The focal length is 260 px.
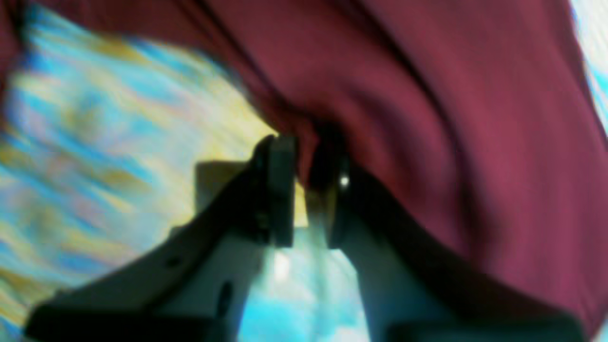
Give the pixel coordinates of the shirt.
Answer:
[427,118]

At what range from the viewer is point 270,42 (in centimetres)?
10.1

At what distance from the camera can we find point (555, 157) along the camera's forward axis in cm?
13.3

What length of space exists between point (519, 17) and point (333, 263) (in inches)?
5.99

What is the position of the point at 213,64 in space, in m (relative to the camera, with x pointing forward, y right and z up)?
(0.106, -0.037, 0.044)

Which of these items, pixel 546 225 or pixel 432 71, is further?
pixel 546 225

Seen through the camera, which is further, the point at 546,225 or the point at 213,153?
the point at 546,225

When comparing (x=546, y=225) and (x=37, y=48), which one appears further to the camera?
(x=546, y=225)

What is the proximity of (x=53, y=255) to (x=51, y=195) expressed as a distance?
24 millimetres

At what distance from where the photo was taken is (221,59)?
105 millimetres

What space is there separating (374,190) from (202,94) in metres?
0.079

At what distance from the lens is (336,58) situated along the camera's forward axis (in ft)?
0.346

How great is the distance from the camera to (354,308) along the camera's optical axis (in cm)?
13.0

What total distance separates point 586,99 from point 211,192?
7.94 inches

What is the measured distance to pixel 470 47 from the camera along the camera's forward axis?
11.7cm

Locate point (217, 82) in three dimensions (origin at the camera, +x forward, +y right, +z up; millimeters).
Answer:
(108, -36, 37)

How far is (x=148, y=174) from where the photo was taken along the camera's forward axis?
0.106 metres

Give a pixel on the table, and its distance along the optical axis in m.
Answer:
(118, 143), 0.103 m

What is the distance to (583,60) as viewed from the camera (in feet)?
0.449
